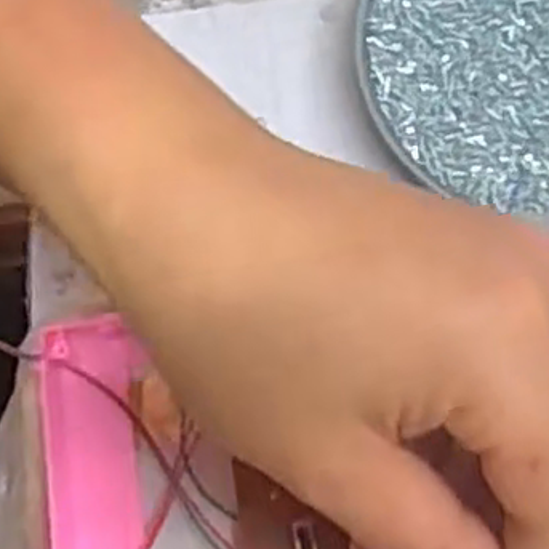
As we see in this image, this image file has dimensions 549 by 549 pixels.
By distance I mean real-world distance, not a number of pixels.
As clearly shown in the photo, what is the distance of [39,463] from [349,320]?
140 millimetres

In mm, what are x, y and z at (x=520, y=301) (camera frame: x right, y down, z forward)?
(47, 5, 194)

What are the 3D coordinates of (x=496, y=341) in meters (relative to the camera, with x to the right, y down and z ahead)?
(0.041, 0.013, 0.191)

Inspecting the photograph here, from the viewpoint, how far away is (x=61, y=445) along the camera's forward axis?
0.300 m

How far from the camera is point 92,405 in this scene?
0.990 ft

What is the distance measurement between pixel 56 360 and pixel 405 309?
0.463 feet

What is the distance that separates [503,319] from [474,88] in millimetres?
166

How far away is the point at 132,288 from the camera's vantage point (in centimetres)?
21.1

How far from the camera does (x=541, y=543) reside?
0.205m

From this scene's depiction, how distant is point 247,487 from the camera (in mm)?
286

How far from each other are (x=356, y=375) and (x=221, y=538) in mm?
112

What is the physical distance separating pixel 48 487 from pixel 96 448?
1.6cm

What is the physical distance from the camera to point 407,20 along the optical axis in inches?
13.52

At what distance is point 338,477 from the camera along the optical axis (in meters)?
0.207

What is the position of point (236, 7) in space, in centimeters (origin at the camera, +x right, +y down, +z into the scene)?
(-1.4, -9.6, 37.8)

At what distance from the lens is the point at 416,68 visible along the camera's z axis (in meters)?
0.342

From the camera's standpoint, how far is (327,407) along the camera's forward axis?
0.654 feet

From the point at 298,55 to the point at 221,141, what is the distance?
0.156 meters
